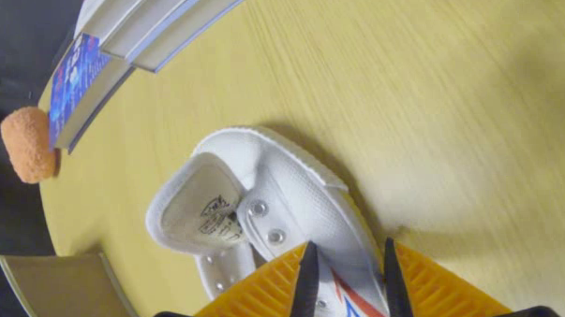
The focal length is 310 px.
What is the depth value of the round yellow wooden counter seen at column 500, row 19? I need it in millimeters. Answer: In camera coordinates, the round yellow wooden counter seen at column 500, row 19 has a depth of 126 millimeters.
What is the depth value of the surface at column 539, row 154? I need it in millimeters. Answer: In camera coordinates, the surface at column 539, row 154 has a depth of 119 millimeters.
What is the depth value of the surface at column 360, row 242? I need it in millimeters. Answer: In camera coordinates, the surface at column 360, row 242 has a depth of 134 millimeters.
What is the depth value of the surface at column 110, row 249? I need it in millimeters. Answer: In camera coordinates, the surface at column 110, row 249 has a depth of 358 millimeters.
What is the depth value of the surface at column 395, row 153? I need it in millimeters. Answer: In camera coordinates, the surface at column 395, row 153 has a depth of 163 millimeters.
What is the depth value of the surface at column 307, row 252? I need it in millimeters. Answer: In camera coordinates, the surface at column 307, row 252 has a depth of 136 millimeters.
